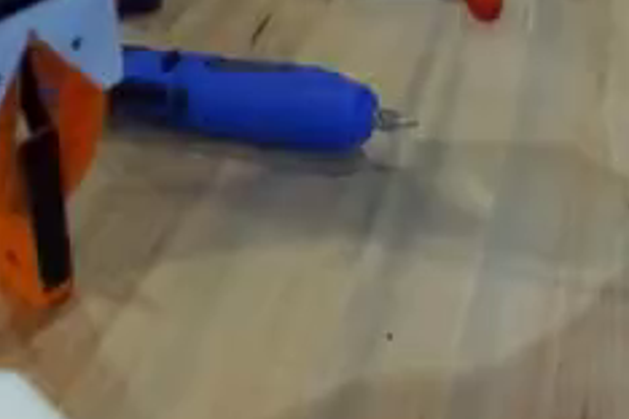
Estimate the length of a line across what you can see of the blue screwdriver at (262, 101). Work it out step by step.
Real span ≈ 4.4 cm
Edge pixels: (258, 142), (267, 62)
Span in pixels = √((267 - 258)² + (142 - 62)²) = 81 px
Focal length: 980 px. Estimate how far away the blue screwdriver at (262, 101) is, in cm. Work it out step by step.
Depth = focal length · real span / span in pixels = 980 · 4.4 / 81 = 53.2 cm
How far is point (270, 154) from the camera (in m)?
0.550
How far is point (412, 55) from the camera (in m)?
0.659
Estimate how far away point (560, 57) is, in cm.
66.3
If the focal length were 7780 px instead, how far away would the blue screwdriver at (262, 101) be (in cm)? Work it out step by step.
Depth = focal length · real span / span in pixels = 7780 · 4.4 / 81 = 422.6 cm
